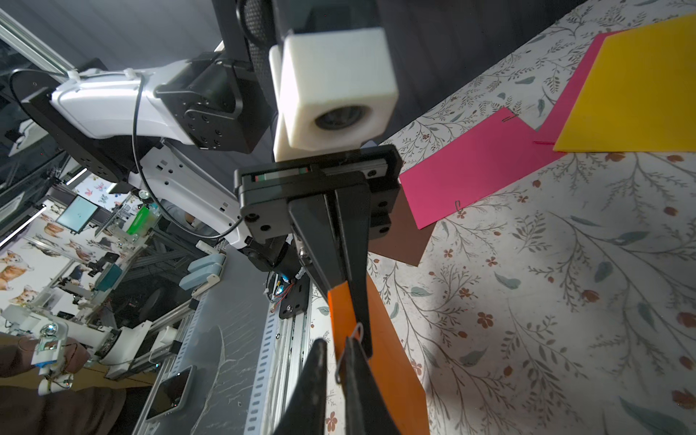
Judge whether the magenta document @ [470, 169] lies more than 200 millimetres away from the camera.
yes

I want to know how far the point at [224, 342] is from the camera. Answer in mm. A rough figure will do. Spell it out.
five hundred seventy-three millimetres

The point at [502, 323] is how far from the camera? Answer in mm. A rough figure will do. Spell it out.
two hundred sixty-one millimetres

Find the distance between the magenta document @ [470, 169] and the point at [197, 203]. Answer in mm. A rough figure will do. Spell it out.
four hundred forty-nine millimetres

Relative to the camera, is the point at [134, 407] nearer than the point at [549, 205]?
no

